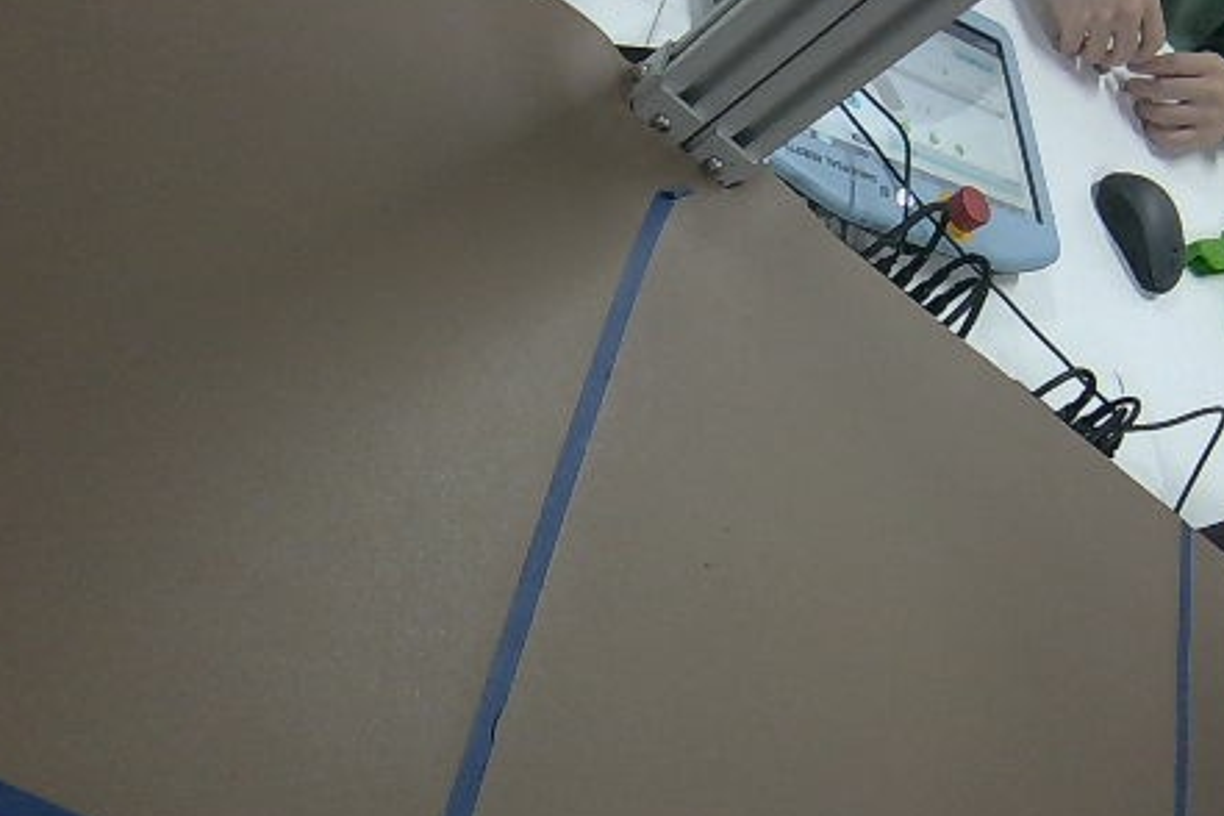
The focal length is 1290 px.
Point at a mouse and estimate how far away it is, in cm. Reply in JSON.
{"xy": [1136, 209], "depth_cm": 105.2}
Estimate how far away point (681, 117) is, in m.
0.578
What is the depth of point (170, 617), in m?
0.385
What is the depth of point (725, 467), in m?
0.551
